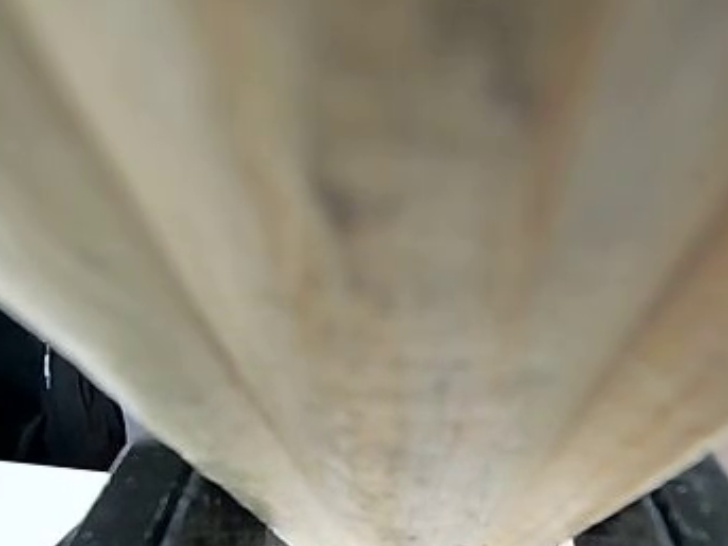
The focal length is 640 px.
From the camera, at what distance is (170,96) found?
40mm

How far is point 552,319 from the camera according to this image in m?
0.05

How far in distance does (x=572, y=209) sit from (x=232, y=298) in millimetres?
25

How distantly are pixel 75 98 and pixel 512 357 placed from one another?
3.5 centimetres

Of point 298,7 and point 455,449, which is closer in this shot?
point 298,7

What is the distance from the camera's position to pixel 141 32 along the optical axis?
38 millimetres

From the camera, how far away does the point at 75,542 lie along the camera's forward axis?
0.06 metres

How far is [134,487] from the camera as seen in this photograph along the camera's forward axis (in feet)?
0.22

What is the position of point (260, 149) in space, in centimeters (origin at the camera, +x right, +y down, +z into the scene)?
(-0.6, -0.7, 4.1)

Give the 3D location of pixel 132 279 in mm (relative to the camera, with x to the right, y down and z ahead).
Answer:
(-17, 1, 50)

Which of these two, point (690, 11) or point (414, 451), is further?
point (414, 451)

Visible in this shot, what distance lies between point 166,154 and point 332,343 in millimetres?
18

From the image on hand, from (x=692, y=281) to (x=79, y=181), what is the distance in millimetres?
42

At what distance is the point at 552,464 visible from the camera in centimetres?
5.9

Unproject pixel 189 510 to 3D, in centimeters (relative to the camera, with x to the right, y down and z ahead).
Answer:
(-1.8, 2.4, 6.4)

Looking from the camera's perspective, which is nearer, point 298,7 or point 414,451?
point 298,7

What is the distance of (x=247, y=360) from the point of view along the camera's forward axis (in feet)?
0.18

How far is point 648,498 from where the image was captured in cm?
6.3

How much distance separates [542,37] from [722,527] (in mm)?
50

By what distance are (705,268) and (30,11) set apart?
4.4cm

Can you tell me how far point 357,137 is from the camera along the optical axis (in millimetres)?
39
